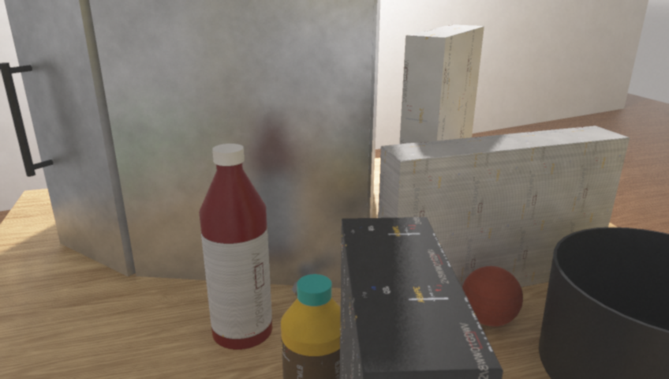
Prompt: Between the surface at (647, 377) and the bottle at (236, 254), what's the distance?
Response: 0.381 m

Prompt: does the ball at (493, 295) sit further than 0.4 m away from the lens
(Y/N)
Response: Y

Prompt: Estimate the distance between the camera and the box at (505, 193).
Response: 0.597 m

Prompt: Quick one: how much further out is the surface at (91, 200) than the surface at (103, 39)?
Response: 0.102 m

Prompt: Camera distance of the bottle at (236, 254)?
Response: 0.505 m

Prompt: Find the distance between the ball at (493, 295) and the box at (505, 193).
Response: 0.123 m

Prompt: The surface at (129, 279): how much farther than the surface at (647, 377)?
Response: 0.256 m

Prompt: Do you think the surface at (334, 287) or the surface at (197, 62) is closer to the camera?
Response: the surface at (197, 62)

